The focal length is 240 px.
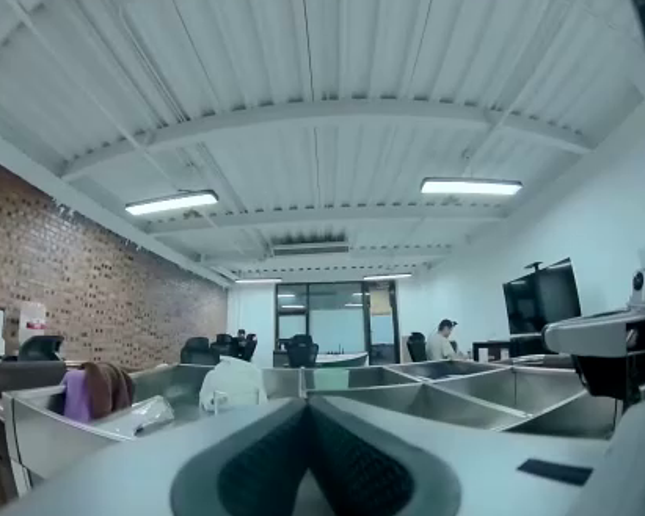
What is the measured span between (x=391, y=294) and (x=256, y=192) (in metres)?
3.478

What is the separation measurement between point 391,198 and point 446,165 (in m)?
1.016

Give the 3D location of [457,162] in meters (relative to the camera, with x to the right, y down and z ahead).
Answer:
(1.790, -1.288, 2.870)

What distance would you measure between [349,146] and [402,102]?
2.700 feet

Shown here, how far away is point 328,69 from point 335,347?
4.577 meters

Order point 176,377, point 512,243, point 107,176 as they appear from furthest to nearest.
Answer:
point 512,243 > point 107,176 > point 176,377

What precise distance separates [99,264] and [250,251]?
287.7 cm

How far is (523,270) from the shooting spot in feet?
11.083

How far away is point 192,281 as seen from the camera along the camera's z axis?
514.2 cm

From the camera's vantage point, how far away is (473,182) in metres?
2.410

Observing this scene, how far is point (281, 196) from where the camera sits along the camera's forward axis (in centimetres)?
358.0

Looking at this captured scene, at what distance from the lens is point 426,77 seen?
1.781 meters

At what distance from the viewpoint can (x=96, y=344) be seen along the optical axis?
100.83 inches

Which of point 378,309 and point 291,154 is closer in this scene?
point 291,154

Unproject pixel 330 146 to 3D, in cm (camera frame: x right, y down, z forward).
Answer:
(9.8, -129.2, 264.2)

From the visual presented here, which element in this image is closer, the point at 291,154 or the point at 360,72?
the point at 360,72

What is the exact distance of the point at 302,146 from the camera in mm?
2630

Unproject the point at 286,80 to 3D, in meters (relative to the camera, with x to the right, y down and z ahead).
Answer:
(-0.298, -1.579, 1.848)

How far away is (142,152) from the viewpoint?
2094mm

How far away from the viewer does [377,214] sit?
12.797 ft

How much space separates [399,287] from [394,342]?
3.905ft

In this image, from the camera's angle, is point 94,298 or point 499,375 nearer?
point 499,375

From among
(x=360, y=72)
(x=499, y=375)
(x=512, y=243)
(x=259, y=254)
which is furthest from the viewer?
(x=259, y=254)
